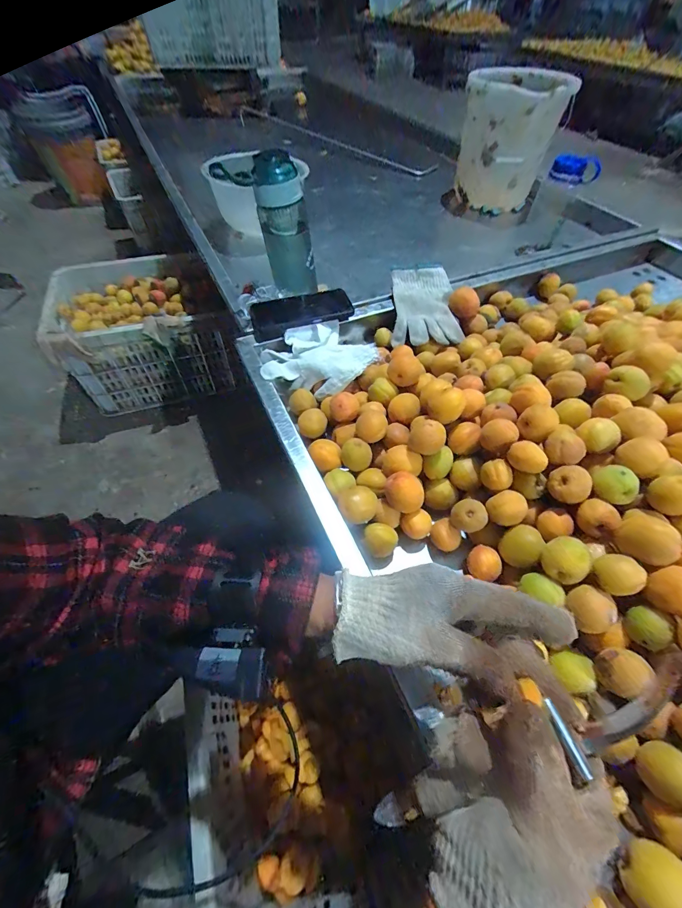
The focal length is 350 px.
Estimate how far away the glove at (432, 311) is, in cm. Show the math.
Edge pixels: (422, 267), (422, 345)
Actual span ≈ 13.8 cm
Span in pixels = 345 - 267 = 78 px
Depth = focal length · actual span / span in pixels = 350 · 13.8 / 78 = 61.9 cm
